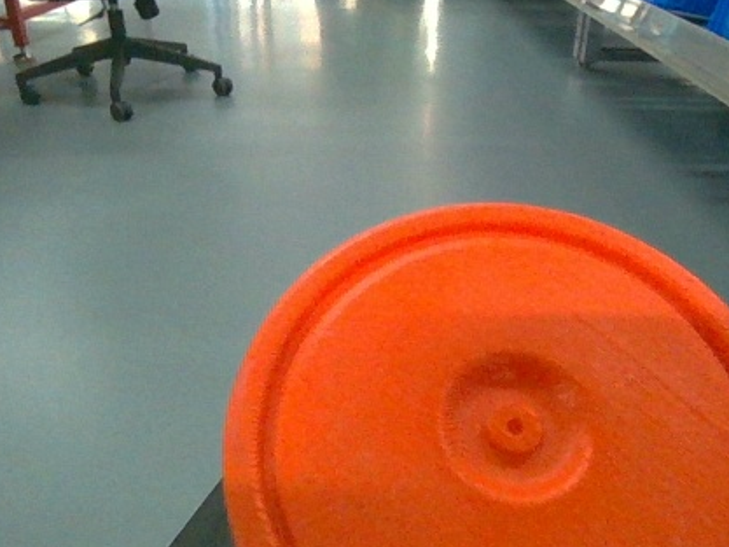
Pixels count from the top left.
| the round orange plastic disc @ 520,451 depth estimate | 63 millimetres. |
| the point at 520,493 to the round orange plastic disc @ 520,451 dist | 4 millimetres. |
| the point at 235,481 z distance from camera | 64 millimetres. |
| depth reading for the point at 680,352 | 62 millimetres. |
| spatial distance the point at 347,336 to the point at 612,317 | 24 millimetres. |
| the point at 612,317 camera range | 63 millimetres. |
